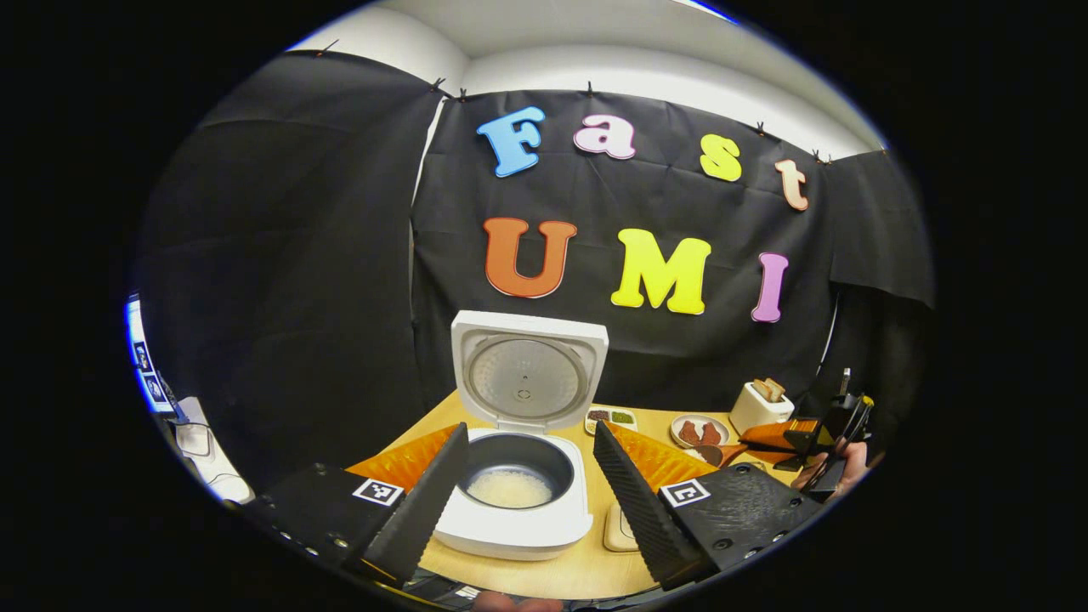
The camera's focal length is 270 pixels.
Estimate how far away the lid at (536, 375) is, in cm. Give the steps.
Real size ≈ 22.2 cm
Endpoints: (454, 366), (597, 382)
Size in the image = √((597 − 454)² + (382 − 366)²) = 144 px
Depth = focal length × real size ÷ size in the image = 270 × 22.2 ÷ 144 = 41.6 cm
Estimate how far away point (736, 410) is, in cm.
63.4
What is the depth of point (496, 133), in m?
0.83
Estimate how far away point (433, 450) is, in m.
0.11
